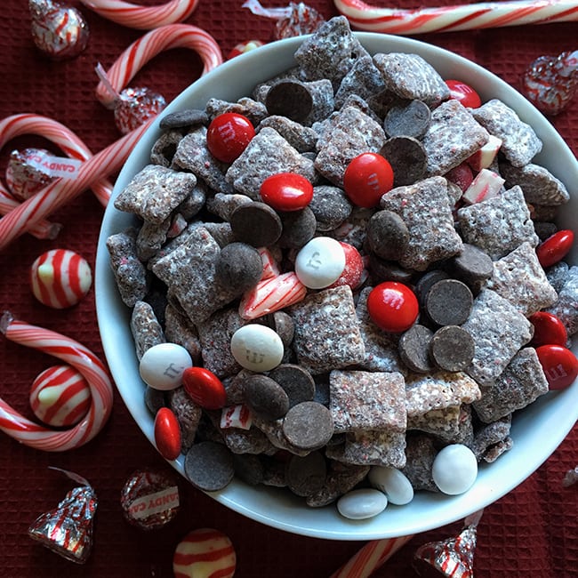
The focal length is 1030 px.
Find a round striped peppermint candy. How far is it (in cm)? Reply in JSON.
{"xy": [60, 278], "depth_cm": 32.7}
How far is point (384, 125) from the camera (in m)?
0.278
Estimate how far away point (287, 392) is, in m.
0.260
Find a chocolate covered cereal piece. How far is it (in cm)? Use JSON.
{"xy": [494, 335], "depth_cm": 26.6}
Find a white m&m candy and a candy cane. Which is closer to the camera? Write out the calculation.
White m&m candy: pixel (164, 365), depth ≈ 26.6 cm
Candy cane: pixel (152, 51), depth ≈ 34.0 cm
Comparison: 26.6 < 34.0
Closer: white m&m candy
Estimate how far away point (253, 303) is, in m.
0.259
